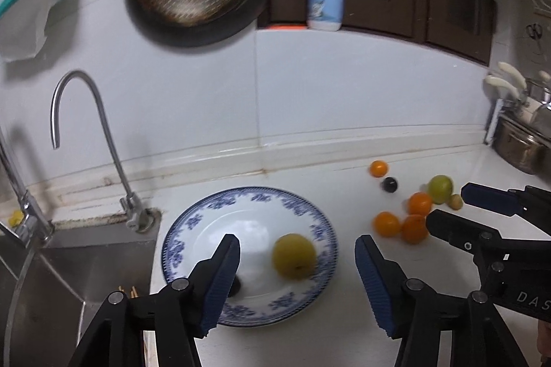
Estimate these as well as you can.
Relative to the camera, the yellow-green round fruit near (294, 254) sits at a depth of 22.8 cm.
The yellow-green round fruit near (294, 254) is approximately 4.6 cm in width.
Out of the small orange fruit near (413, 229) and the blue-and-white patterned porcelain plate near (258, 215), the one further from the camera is the blue-and-white patterned porcelain plate.
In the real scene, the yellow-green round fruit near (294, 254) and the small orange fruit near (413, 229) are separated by 16.2 cm, point to point.
